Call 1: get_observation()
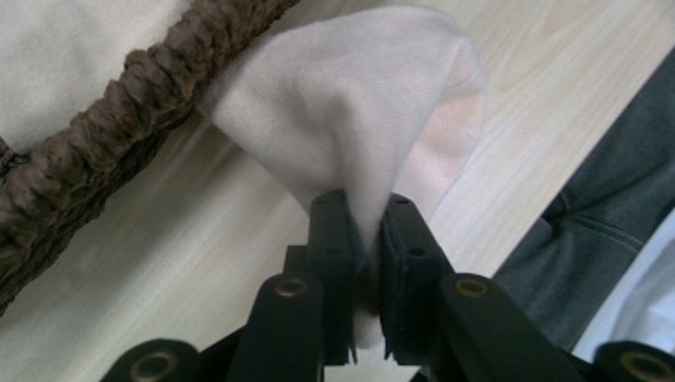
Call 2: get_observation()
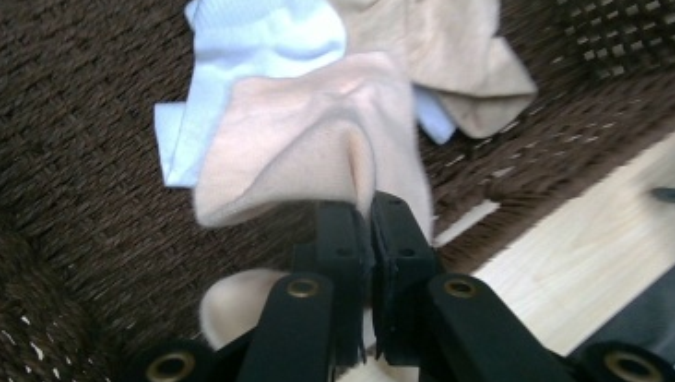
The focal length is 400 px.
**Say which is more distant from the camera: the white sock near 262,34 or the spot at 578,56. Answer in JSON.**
{"value": "spot at 578,56"}

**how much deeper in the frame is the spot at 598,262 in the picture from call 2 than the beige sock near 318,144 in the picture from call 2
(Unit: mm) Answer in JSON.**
{"value_mm": 205}

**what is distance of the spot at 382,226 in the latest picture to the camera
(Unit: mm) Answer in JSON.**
{"value_mm": 97}

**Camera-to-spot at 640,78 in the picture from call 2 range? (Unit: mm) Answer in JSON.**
{"value_mm": 255}

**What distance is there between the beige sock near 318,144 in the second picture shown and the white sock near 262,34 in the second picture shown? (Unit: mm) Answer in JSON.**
{"value_mm": 135}

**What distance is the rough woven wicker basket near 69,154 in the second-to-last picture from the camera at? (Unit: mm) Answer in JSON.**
{"value_mm": 64}

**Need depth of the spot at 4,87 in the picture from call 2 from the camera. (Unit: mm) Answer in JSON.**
{"value_mm": 212}

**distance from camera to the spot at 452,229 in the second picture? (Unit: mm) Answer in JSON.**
{"value_mm": 212}

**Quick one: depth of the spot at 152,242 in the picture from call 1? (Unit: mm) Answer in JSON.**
{"value_mm": 177}

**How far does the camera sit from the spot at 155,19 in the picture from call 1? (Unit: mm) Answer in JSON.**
{"value_mm": 146}

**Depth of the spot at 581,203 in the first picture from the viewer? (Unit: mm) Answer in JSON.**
{"value_mm": 395}

